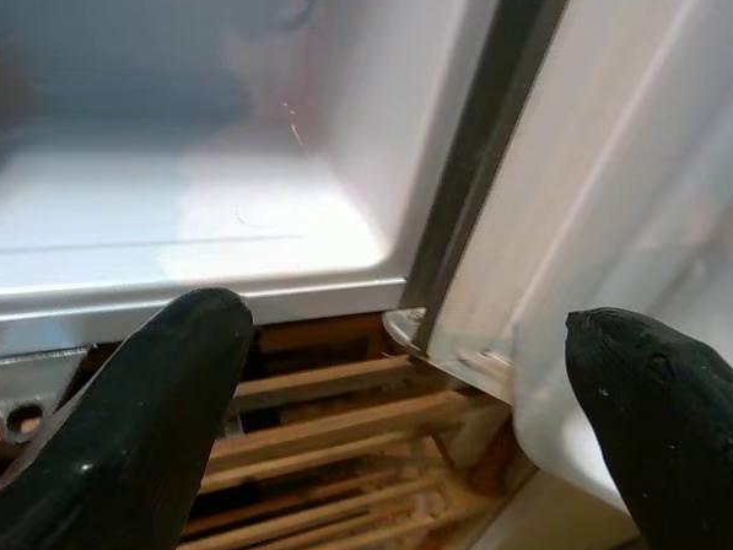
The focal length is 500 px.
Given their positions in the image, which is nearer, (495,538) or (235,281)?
(235,281)

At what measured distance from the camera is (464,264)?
0.219 metres

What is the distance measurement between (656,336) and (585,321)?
1.7 centimetres

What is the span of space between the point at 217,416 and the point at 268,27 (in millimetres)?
346

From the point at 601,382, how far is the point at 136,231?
239mm

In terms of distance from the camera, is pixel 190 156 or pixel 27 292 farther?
pixel 190 156

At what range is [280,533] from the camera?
0.386m

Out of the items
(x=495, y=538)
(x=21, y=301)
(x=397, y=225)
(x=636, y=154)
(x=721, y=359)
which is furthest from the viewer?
(x=495, y=538)

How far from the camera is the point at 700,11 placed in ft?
0.414

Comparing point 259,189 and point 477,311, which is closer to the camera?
point 477,311

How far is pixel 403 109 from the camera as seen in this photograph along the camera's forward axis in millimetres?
266

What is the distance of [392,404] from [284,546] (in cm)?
21.0

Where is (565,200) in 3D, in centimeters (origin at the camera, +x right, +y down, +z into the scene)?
(6.9, -2.6, 17.1)

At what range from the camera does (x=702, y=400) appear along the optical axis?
0.065 metres

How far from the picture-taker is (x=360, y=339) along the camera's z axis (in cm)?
28.7

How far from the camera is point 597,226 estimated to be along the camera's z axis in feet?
0.517

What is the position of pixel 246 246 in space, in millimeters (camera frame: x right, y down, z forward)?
(-64, -15, 264)

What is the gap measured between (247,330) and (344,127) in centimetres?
26.8

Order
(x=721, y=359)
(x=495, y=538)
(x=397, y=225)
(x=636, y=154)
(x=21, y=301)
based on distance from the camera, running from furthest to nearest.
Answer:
(x=495, y=538), (x=397, y=225), (x=21, y=301), (x=636, y=154), (x=721, y=359)

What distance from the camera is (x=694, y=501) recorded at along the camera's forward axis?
6.6 centimetres

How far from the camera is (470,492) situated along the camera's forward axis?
17.02 inches

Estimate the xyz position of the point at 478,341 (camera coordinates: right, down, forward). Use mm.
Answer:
(52, 31, 232)
